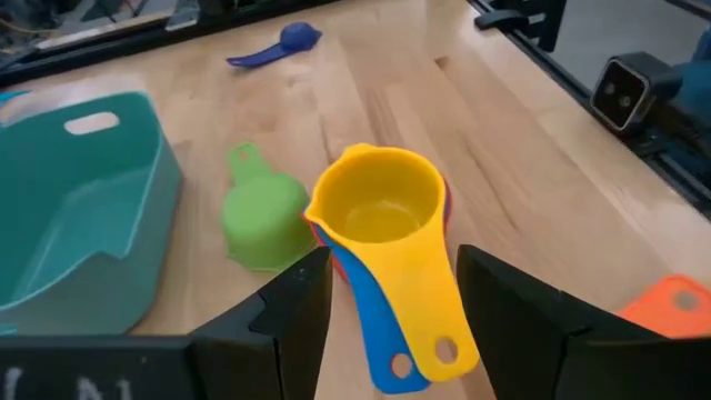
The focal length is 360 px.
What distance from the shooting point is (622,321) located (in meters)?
0.06

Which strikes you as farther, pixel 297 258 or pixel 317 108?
pixel 317 108

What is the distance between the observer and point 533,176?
0.27 meters

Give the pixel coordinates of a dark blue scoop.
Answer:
(298, 38)

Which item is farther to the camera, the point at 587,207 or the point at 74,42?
the point at 74,42

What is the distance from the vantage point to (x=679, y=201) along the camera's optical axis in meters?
0.24

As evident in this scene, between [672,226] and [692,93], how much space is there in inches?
3.83

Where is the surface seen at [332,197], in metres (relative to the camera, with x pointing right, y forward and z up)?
(-0.016, 0.224, 0.004)

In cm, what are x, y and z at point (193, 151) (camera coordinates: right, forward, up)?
(-16.9, 36.9, 5.4)

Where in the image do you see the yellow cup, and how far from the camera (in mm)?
(382, 217), 240 mm

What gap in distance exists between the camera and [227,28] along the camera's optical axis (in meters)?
0.57

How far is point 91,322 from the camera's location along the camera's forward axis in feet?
0.70

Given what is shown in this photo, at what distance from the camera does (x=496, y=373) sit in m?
0.08

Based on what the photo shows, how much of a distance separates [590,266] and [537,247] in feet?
0.10

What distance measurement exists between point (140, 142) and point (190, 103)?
0.398 ft

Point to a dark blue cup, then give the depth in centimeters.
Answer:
[372, 332], 16.6 centimeters

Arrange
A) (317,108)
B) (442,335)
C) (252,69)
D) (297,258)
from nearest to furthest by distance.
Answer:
(442,335) < (297,258) < (317,108) < (252,69)

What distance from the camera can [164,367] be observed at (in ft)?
0.11

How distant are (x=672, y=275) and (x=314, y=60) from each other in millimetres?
409

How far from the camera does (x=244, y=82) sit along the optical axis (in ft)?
1.47
